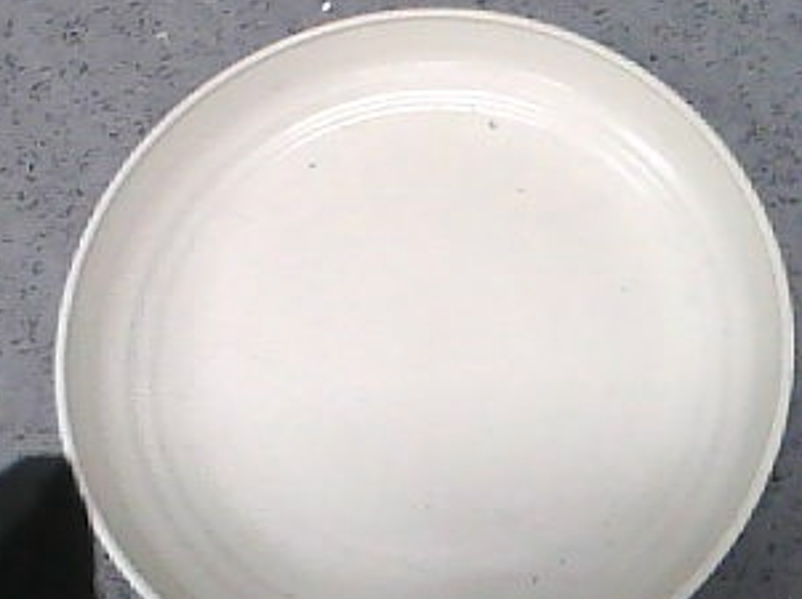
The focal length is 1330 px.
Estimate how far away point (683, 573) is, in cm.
32.6
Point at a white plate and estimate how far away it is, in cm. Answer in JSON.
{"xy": [424, 334], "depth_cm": 37.2}
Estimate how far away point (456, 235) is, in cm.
38.4
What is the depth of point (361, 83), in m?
0.397
